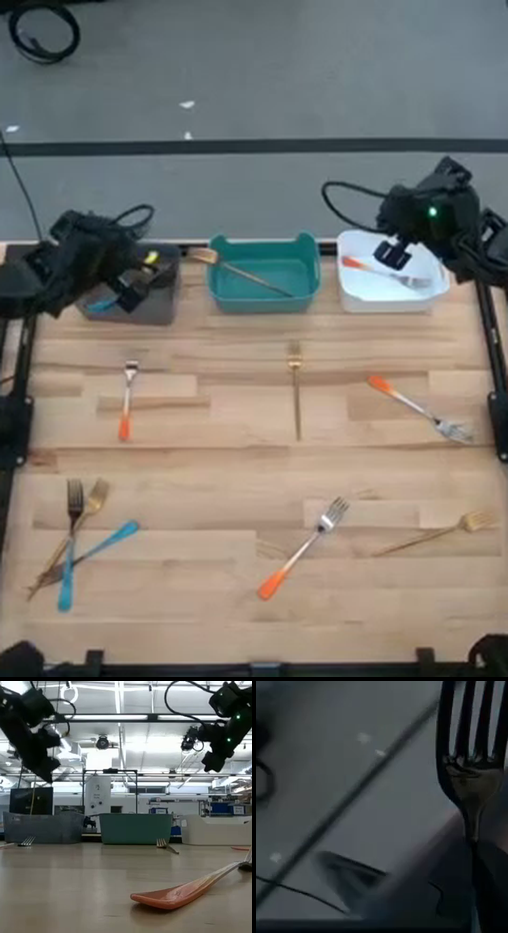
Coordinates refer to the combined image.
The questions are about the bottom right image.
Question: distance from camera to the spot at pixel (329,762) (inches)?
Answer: 70.6in.

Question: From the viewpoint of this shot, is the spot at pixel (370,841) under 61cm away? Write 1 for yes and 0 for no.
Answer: 0

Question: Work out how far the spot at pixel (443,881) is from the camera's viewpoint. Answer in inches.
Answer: 2.9in.

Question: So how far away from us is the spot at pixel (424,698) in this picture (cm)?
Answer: 159.2cm.

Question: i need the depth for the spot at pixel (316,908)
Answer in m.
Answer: 1.465m.

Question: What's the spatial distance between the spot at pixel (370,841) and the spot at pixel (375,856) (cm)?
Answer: 7.4cm.

